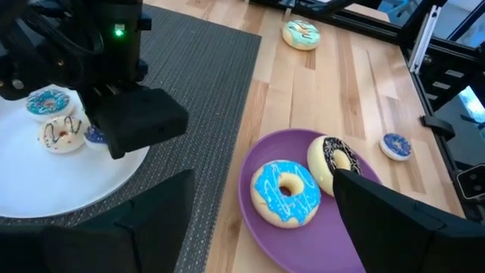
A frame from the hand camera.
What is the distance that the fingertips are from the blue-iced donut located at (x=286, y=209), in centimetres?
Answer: Around 17.1cm.
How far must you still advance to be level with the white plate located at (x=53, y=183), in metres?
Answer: Around 0.132m.
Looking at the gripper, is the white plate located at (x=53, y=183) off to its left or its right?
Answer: Left.
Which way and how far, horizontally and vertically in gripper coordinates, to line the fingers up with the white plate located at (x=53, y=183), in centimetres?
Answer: 21.6cm left and 7.8cm down.
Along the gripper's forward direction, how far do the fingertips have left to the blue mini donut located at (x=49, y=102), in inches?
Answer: Around 7.9in.
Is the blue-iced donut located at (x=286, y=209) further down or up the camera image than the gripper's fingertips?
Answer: Down.
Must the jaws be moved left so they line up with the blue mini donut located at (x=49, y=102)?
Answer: Yes.
